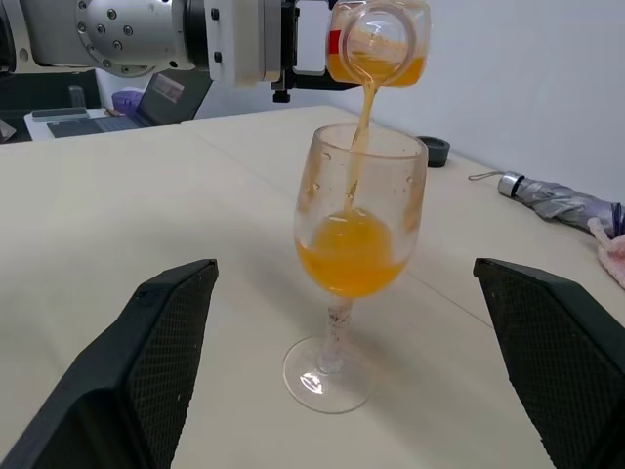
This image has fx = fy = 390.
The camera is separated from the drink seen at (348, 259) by 200 mm.
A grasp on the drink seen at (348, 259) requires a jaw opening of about 51 mm.
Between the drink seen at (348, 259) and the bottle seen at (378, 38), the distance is 108 mm.
